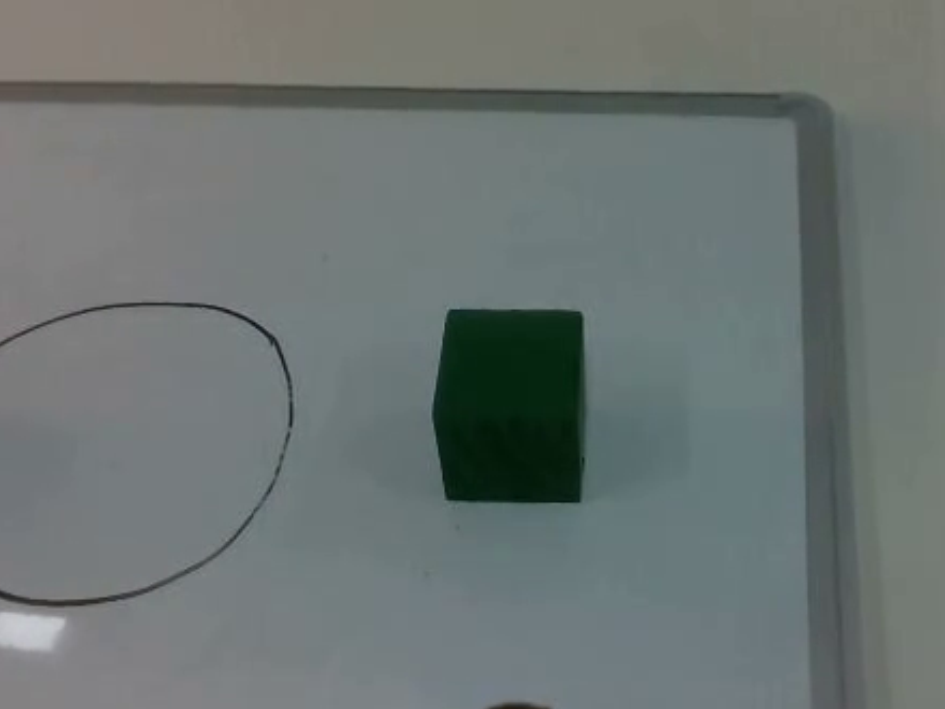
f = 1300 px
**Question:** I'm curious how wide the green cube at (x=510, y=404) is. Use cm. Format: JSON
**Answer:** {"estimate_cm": 5.0}

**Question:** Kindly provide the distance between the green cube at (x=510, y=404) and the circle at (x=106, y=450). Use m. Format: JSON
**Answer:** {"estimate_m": 0.170}

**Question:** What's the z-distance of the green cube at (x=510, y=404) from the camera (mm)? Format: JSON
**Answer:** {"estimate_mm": 435}

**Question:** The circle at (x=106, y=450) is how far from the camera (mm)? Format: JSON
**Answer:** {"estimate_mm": 497}

